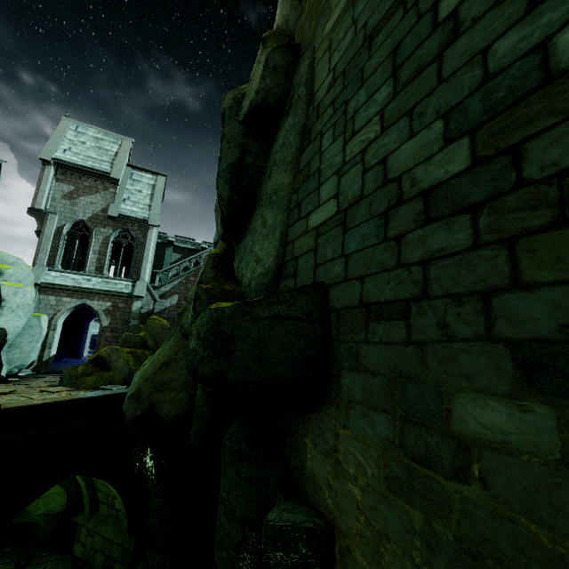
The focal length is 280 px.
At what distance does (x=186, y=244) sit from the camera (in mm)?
29328

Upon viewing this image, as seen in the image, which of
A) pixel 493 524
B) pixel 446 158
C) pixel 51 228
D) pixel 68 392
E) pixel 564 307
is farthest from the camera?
pixel 51 228

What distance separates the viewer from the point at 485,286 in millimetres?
2658

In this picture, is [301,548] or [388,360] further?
[301,548]

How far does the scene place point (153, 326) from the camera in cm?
2136

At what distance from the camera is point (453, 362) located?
282 centimetres

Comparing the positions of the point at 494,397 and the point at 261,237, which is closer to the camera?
the point at 494,397

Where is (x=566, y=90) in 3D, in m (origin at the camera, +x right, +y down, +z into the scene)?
(2.31, -1.59, 2.33)

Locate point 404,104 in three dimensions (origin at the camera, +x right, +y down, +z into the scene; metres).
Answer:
(1.69, -2.53, 4.00)

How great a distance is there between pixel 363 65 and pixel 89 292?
23.8 meters

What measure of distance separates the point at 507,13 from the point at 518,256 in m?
2.54

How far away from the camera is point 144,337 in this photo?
20.2 metres

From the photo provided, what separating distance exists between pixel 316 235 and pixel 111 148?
28420mm

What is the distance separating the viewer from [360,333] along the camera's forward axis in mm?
4098

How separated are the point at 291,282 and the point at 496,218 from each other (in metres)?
4.21

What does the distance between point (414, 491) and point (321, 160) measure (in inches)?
224

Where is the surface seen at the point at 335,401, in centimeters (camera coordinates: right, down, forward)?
(79, 180, 437)

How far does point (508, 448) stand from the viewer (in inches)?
91.1

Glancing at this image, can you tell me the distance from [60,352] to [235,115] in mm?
31410

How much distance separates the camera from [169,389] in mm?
10312

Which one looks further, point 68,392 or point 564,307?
point 68,392

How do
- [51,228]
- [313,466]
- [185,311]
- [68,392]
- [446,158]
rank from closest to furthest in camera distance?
[446,158], [313,466], [185,311], [68,392], [51,228]

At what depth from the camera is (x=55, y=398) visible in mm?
10344
